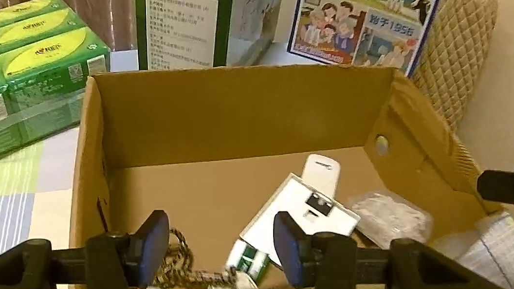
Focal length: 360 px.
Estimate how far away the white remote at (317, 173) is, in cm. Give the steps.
Actual span: about 4.4 cm
Edge pixels: (302, 169), (338, 180)
Span in pixels = sqrt((338 - 302)^2 + (180 - 169)^2) = 38 px
Distance = focal length * actual span / span in pixels = 360 * 4.4 / 38 = 41.7 cm
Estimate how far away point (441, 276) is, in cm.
7.5
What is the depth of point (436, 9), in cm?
47.6
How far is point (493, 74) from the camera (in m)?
0.787
